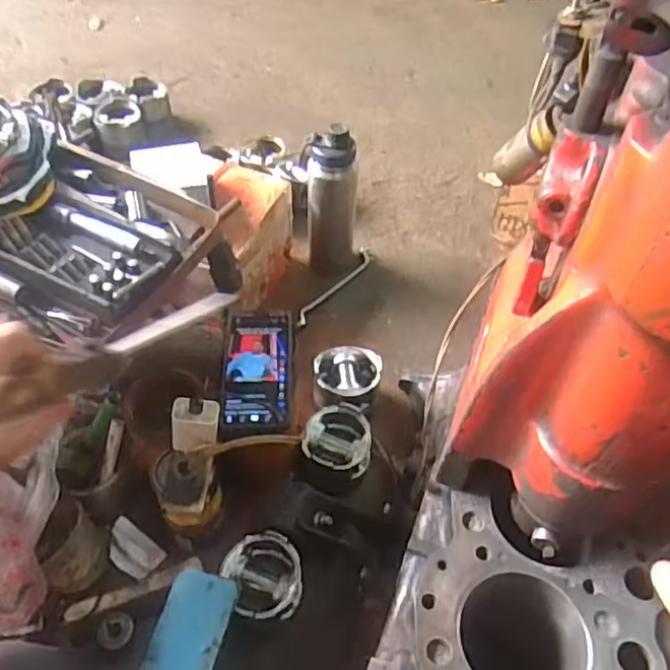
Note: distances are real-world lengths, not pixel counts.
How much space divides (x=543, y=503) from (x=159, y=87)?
3.921 feet

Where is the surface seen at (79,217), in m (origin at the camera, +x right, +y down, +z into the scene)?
(-0.244, -0.112, 0.610)

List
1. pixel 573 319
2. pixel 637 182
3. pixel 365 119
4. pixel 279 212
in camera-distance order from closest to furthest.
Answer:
pixel 637 182, pixel 573 319, pixel 279 212, pixel 365 119

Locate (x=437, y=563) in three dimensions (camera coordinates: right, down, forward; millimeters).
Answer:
(81, 181, 505)

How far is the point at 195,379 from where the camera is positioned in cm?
79.1

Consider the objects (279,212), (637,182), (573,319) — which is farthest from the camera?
(279,212)

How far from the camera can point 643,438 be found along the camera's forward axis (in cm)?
36.6

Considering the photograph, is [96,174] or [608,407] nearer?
[608,407]

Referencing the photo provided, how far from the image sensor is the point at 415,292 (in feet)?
3.600

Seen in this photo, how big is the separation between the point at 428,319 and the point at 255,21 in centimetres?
108.8

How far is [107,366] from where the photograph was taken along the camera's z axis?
377mm

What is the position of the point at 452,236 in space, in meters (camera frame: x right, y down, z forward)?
(0.218, -0.184, 1.186)

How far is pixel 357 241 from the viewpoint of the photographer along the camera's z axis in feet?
3.805

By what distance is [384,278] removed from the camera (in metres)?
1.114

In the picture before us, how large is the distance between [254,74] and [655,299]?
1399 mm

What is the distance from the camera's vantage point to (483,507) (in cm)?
53.3

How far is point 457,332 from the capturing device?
2.594 feet

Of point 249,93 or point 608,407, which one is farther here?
point 249,93

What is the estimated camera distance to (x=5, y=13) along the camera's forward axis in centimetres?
165.8

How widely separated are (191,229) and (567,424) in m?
0.427

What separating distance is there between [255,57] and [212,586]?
1.289 m

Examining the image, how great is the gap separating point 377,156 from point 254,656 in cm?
96.5

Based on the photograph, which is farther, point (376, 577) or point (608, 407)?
point (376, 577)
